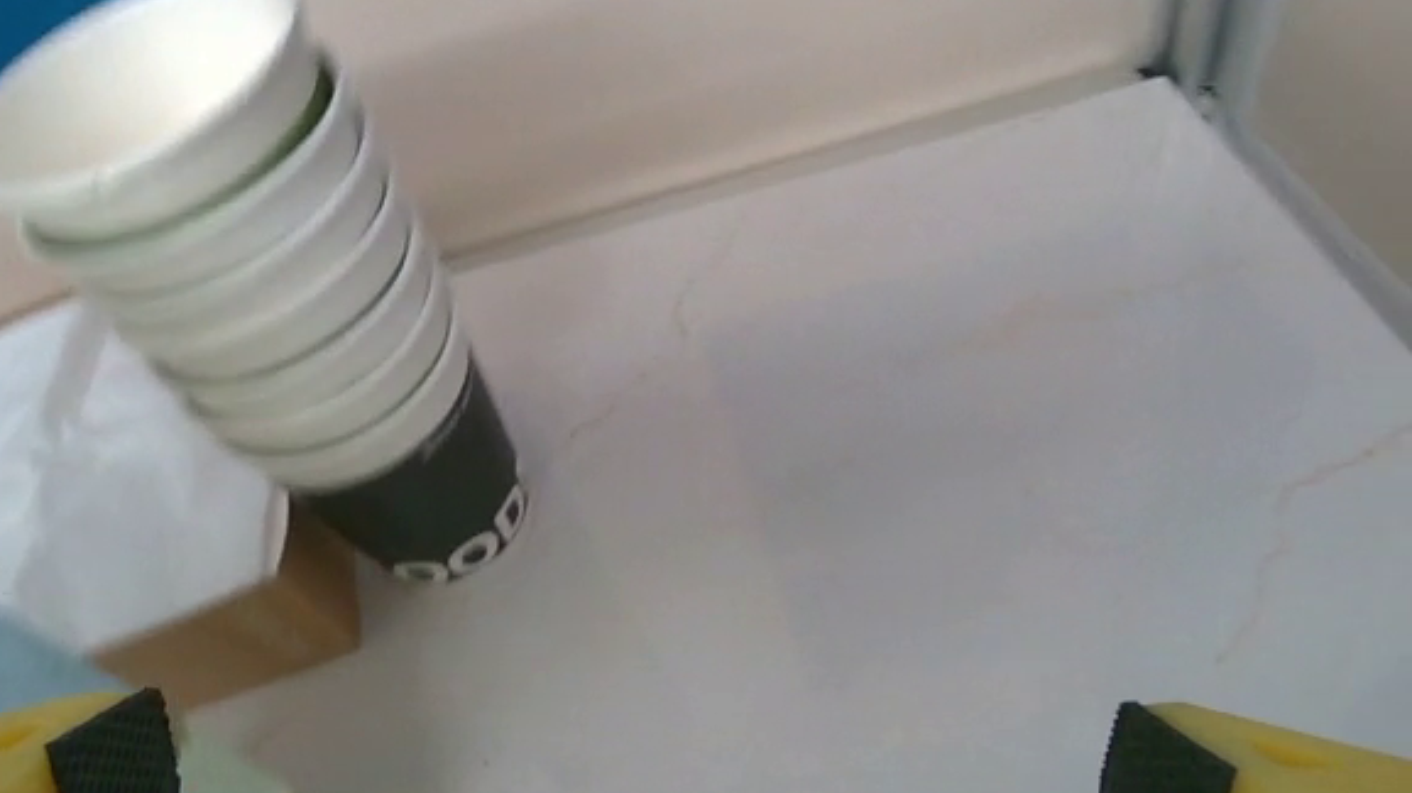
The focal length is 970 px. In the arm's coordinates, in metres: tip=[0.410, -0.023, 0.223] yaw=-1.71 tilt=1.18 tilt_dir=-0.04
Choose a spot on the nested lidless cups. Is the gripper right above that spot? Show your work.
Nested lidless cups: pixel (238, 228)
Spot straight below the gripper: below the picture
Gap right in the picture: about -0.102 m
Gap up in the picture: about 0.138 m
Picture right, in the arm's axes = (cos(yaw), sin(yaw)) = (cos(-1.71), sin(-1.71)) = (-0.139, -0.990)
Picture up, in the arm's axes = (-sin(yaw), cos(yaw)) = (0.990, -0.139)
Move = gap right * picture right + gap up * picture up = -0.102 * (-0.139, -0.990) + 0.138 * (0.990, -0.139) = (0.151, 0.082) m
New position = tip + move = (0.410, -0.023) + (0.151, 0.082) = (0.561, 0.059) m
Distance to move = sqrt(0.151^2 + 0.082^2) = 0.172 m
Lined up (within 0.02 m)? 0.172 >= 0.02, so no
